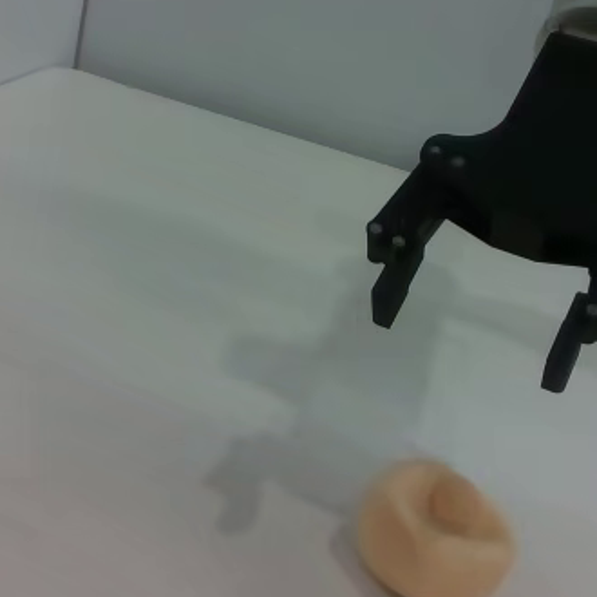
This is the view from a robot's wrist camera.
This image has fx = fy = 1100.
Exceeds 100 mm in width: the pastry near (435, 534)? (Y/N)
N

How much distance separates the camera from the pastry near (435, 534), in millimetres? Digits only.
411

